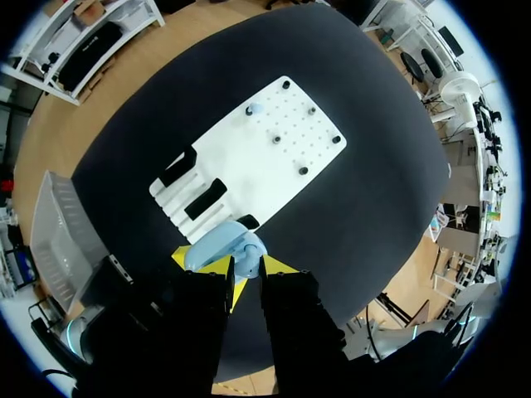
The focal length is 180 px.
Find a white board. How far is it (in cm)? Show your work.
Location: (259, 169)
Endpoints: (213, 127), (282, 206)
Span in pixels = √((282 − 213)² + (206 − 127)²) = 105 px
Physical span ≈ 15.8 cm
Depth = focal length × physical span ÷ span in pixels = 180 × 15.8 ÷ 105 = 27.1 cm
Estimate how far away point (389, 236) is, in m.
0.276
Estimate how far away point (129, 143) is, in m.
0.246
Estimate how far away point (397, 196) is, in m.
0.274
